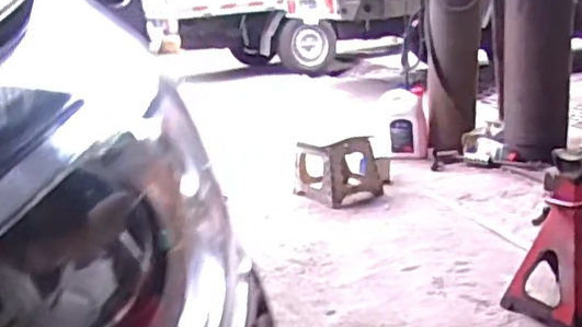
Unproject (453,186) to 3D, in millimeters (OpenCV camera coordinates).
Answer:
(613, 87, 2614)

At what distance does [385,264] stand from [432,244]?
0.186 meters

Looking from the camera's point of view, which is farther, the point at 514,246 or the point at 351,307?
the point at 514,246

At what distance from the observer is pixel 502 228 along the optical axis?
216.9 centimetres

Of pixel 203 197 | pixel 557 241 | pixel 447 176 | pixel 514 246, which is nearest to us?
pixel 203 197

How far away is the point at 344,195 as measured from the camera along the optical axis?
8.675ft

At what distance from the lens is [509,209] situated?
7.595 feet

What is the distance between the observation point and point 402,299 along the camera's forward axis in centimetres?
178.8

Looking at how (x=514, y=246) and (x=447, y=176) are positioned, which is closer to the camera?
(x=514, y=246)

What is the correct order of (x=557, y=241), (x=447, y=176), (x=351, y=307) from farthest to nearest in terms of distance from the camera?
1. (x=447, y=176)
2. (x=351, y=307)
3. (x=557, y=241)

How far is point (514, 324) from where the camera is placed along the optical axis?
156.8cm

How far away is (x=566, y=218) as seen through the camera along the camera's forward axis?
4.828 ft

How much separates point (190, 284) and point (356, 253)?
1.751 metres

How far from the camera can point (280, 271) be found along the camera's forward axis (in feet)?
6.782

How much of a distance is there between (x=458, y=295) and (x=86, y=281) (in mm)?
1457

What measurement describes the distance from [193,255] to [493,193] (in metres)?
2.305

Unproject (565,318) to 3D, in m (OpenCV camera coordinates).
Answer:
(0.602, 0.342, 1.490)

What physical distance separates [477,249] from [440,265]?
5.42 inches

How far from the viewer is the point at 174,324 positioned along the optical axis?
318mm

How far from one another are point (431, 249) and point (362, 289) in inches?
11.59

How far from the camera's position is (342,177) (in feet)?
8.895

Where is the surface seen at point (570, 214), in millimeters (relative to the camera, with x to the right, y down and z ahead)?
(598, 110, 1456)
